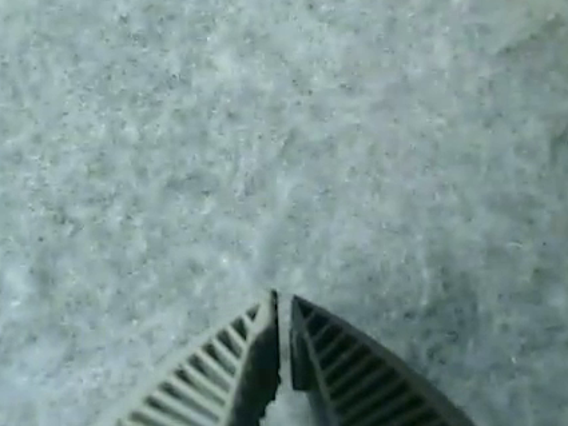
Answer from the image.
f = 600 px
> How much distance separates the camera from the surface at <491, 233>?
15 centimeters
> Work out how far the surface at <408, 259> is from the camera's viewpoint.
15 centimeters
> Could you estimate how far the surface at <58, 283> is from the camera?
16 centimeters
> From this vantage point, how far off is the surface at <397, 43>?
17 centimeters
